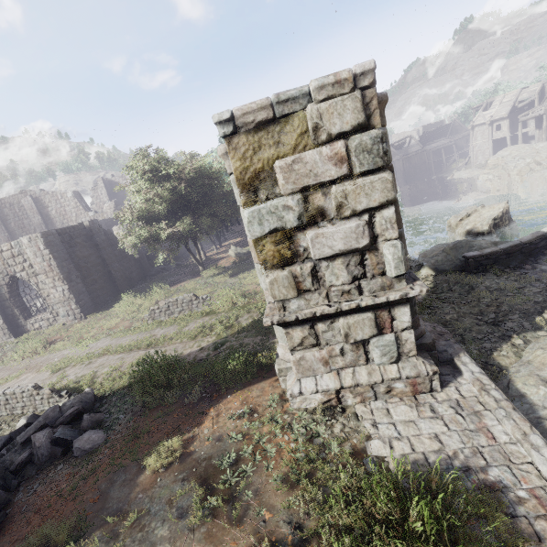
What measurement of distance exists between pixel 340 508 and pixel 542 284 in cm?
931

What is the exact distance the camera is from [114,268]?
2266 cm

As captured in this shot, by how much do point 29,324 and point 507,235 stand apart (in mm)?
30435

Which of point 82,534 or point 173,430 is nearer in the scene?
point 82,534

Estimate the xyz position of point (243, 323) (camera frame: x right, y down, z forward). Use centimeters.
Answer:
(-116, 189, 1109)

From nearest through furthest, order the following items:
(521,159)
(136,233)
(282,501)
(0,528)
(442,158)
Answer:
(282,501)
(0,528)
(136,233)
(521,159)
(442,158)

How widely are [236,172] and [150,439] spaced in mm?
6172

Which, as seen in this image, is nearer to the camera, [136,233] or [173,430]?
[173,430]

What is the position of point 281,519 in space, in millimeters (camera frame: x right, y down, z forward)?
(115, 3623, 4388)

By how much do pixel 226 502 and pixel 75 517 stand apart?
2731mm

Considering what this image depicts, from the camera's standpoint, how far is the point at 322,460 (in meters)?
5.09

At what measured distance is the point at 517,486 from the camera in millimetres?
4233

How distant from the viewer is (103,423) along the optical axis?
782 centimetres

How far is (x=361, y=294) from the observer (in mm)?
5655

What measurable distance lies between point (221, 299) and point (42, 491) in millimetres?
8539

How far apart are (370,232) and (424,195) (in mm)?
45264

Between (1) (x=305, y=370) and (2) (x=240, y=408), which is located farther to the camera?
(2) (x=240, y=408)

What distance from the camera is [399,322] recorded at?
19.0 ft

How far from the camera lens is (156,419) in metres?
7.33

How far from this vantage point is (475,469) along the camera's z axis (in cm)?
456

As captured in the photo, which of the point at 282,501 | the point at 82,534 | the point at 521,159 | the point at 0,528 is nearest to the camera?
the point at 282,501

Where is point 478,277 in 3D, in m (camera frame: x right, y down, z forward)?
(7.19, 0.12, 10.51)

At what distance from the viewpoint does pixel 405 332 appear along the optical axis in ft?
19.2
